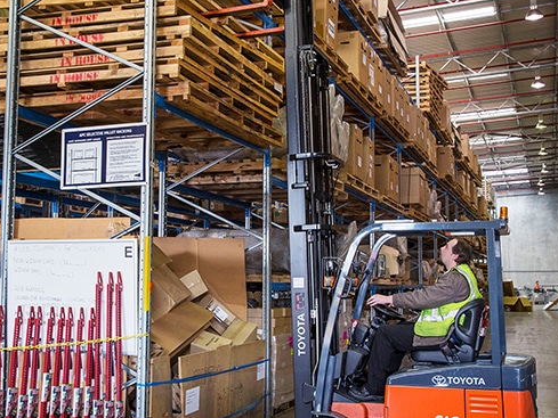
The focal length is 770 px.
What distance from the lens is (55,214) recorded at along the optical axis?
9.02 meters

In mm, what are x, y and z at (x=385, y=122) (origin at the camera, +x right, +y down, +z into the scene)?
(1582, -1299, 11678)

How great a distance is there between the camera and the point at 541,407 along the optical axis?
8.88 meters

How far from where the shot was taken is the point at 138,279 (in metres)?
5.30

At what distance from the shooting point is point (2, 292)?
5.68 metres

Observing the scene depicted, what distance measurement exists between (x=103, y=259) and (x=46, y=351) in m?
0.78

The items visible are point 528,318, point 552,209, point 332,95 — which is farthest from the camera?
point 552,209

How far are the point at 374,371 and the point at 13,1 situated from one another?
3.92 m

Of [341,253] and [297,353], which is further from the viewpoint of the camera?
[341,253]

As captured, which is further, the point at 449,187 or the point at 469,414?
the point at 449,187

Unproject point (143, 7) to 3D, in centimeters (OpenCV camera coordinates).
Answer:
(-106, -157, 597)

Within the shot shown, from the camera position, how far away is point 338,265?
644cm

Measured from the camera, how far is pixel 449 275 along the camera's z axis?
5325 millimetres

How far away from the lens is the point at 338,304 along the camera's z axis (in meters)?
5.43

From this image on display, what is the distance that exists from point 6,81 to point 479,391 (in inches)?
163

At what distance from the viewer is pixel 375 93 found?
10.6 meters

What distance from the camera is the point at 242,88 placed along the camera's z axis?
7.06 meters

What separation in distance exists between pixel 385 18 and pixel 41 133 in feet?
25.0

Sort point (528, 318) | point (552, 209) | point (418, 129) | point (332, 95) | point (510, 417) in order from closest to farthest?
point (510, 417) → point (332, 95) → point (418, 129) → point (528, 318) → point (552, 209)

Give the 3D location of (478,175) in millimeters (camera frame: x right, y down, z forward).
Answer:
(6149, -1024, 24265)

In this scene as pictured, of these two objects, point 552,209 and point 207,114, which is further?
point 552,209

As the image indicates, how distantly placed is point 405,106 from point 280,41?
3.45 m

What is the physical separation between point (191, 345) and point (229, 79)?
2311mm
